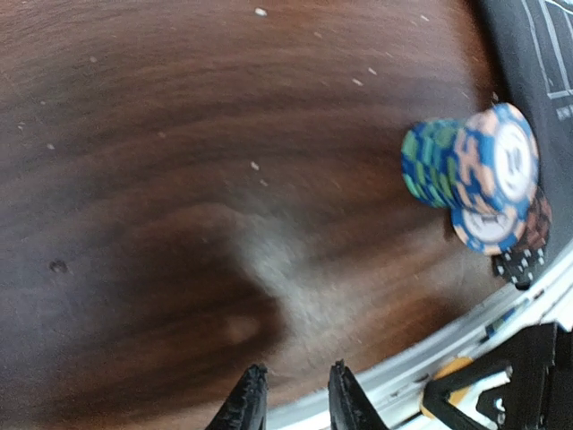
More than 30 mm between the camera and pixel [126, 30]?
Options: Yes | No
Yes
Depth to pixel [67, 325], please.
Options: 87 mm | 45 mm
87 mm
Say the depth of pixel [210, 362].
Options: 108 mm | 76 mm
108 mm
Please determine how far apart pixel [305, 273] and pixel [210, 362] are.
Options: 33 mm | 21 mm | 53 mm
53 mm
How far away does pixel [74, 348] sit from the point where this was shot?
Options: 89 mm | 49 mm | 163 mm
89 mm
Kindly provide the distance between pixel [126, 30] and pixel [74, 348].
Options: 120 mm | 439 mm | 230 mm
120 mm
Can you estimate how far pixel [225, 189] is from pixel [67, 325]?
Options: 81 mm | 159 mm
81 mm
Is pixel [305, 273] farther from the camera than pixel [143, 108]?
Options: No | Yes
Yes
